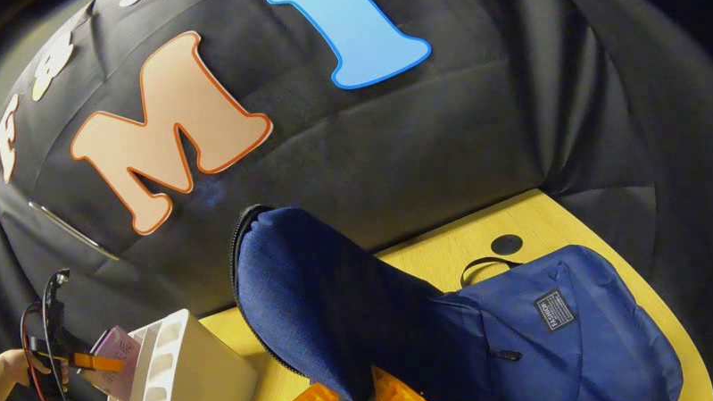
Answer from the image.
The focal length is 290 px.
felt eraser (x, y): No felt eraser in view.
farther-by the spot at pixel <433, 238> vs the white plastic bookshelf at <193, 380> (millimetres): 251
depth to the spot at pixel <153, 84> (millimetres): 366
distance between the spot at pixel <377, 165> and the blue fabric schoolbag at <550, 353> (millimetres): 383
distance from the spot at pixel <256, 121> to the spot at pixel <174, 127> (millimetres): 150
